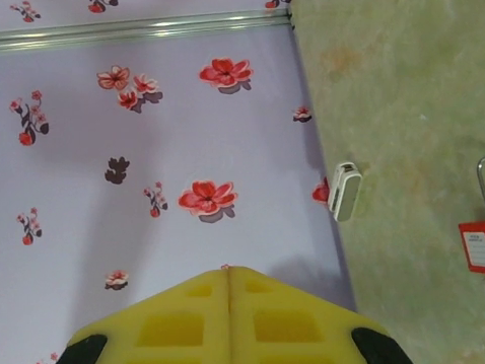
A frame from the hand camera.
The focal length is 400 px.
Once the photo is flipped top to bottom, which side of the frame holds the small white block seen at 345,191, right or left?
right
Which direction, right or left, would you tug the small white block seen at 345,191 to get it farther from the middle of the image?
right
